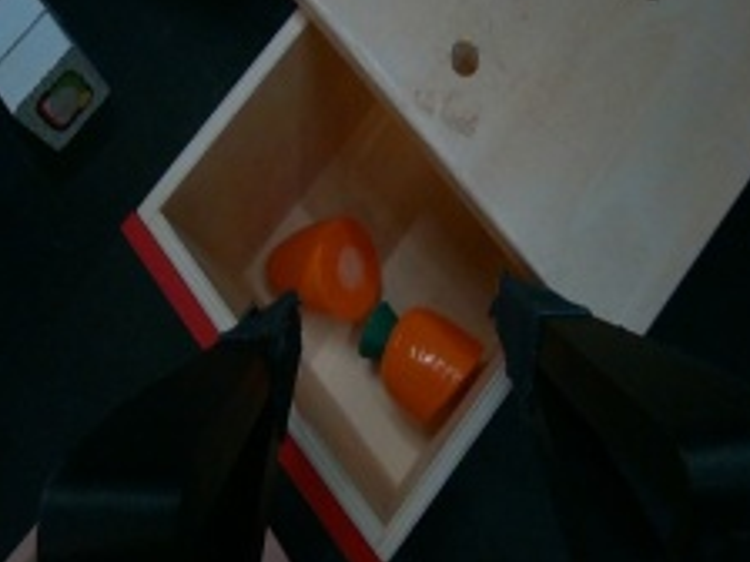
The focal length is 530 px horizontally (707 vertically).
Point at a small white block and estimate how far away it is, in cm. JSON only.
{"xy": [45, 45], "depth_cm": 25.0}
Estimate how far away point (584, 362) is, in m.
0.097
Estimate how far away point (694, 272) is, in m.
0.243
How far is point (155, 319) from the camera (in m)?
0.254
